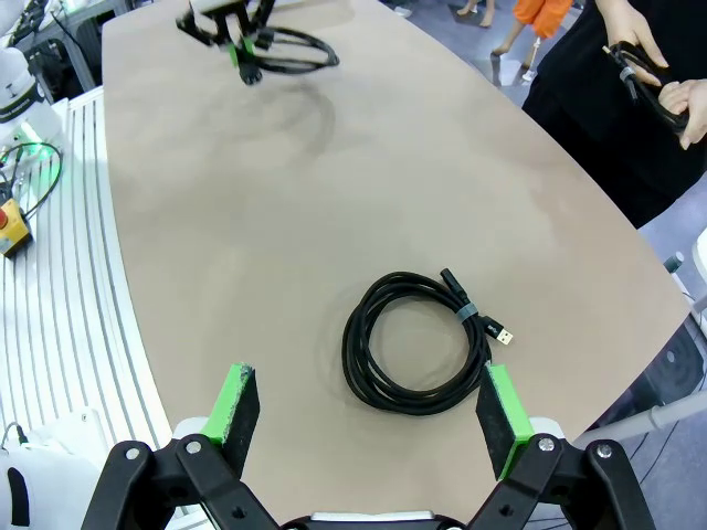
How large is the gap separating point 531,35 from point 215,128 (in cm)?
308.2

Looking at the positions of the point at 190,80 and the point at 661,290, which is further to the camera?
the point at 190,80

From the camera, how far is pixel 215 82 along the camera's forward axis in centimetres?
55.9

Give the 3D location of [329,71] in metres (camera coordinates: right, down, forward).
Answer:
(-0.040, -0.322, 0.577)

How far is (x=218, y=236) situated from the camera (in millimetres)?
414

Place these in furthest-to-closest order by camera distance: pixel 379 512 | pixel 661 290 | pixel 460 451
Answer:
pixel 661 290 > pixel 460 451 > pixel 379 512

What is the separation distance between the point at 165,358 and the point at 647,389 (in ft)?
3.643

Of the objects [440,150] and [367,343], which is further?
[440,150]

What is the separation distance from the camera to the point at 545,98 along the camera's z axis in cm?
63.7

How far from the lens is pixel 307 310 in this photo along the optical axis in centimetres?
37.7

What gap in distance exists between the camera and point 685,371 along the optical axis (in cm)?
82.5

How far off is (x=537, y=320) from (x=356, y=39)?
0.568 m

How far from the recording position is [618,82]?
47.1cm

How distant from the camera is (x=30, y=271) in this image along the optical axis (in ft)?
1.784

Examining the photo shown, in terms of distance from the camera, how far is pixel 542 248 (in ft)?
1.394

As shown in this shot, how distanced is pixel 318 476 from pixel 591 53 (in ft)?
2.264

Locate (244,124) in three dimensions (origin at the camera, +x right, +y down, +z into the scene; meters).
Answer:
(-0.151, -0.205, 0.506)
